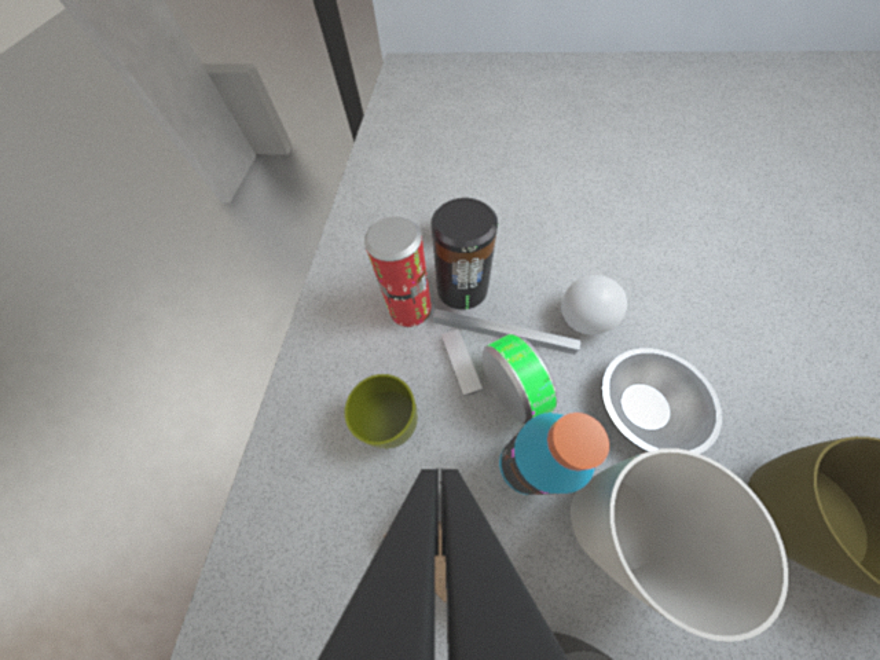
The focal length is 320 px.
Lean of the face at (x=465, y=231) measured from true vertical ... 90 deg
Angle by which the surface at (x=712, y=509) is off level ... 85 deg
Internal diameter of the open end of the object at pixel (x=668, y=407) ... 3.9 inches
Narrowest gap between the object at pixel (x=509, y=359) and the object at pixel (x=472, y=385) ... 0.4 inches
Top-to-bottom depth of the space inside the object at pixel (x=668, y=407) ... 1.1 inches
